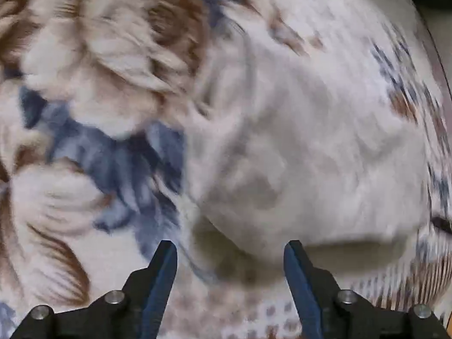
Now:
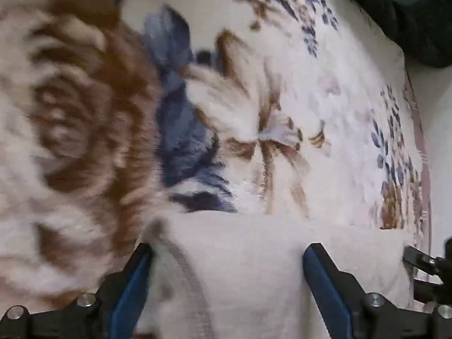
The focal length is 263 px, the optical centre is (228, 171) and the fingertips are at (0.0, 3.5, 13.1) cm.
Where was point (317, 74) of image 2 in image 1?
[312, 6]
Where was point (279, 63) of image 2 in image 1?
out of view
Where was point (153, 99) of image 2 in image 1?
[205, 15]
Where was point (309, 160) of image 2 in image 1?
[308, 51]
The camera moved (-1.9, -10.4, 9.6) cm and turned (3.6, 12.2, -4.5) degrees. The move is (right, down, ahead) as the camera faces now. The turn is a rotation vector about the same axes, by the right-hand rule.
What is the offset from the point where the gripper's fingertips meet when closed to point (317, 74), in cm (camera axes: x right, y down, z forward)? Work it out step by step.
Same point in image 1: (312, 6)
Lens distortion: too large to triangulate
Depth by eye ≈ 22.1 cm
Right of the camera ≈ 8.1 cm
Down from the camera ≈ -8.9 cm
Offset = (right, down, depth) - fingertips = (8.1, -8.9, 22.1) - (0.0, 3.5, 13.1) = (8.1, -12.4, 9.0) cm
Between the fingers? no
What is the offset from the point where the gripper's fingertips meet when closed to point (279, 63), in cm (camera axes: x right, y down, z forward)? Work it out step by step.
Same point in image 1: out of view, so can't triangulate
Depth by eye ≈ 18.7 cm
Right of the camera ≈ 3.9 cm
Down from the camera ≈ -8.3 cm
Offset = (right, down, depth) - fingertips = (3.9, -8.3, 18.7) - (0.0, 3.5, 13.1) = (3.9, -11.8, 5.6) cm
Between the fingers? no
